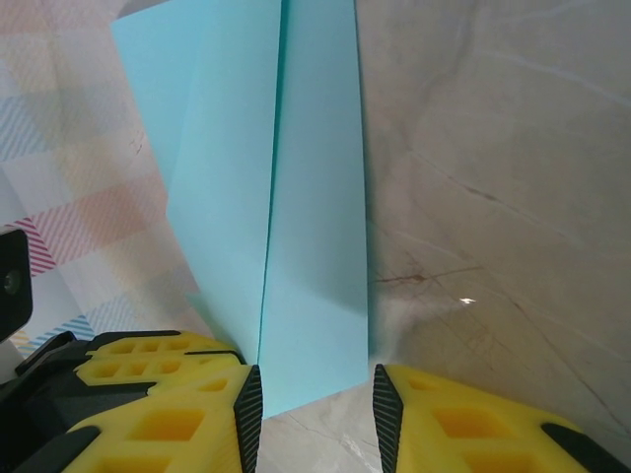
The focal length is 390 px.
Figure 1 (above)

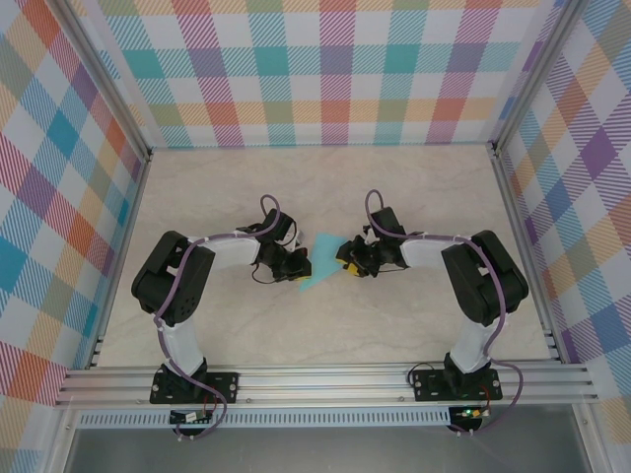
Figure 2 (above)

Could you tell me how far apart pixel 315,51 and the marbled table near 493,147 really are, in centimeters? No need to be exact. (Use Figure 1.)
about 4cm
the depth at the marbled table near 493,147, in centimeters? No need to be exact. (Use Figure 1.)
about 6cm
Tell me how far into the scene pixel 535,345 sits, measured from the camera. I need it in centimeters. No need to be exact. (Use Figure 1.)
about 7cm
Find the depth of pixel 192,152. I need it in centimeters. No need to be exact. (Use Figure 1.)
about 12cm
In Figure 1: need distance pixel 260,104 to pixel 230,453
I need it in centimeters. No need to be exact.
about 7cm
